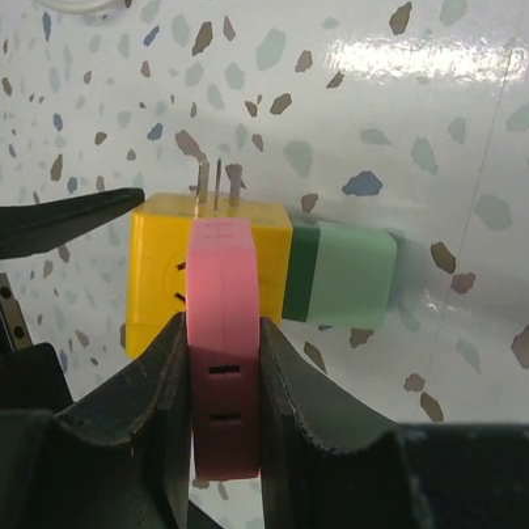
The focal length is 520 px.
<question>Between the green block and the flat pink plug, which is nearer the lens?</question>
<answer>flat pink plug</answer>
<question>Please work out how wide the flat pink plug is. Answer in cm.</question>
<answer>1.6</answer>
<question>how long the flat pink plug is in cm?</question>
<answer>6.7</answer>
